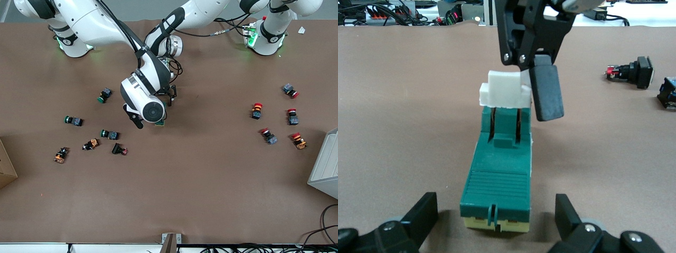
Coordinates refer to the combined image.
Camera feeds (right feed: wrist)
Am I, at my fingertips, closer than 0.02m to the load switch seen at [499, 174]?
no
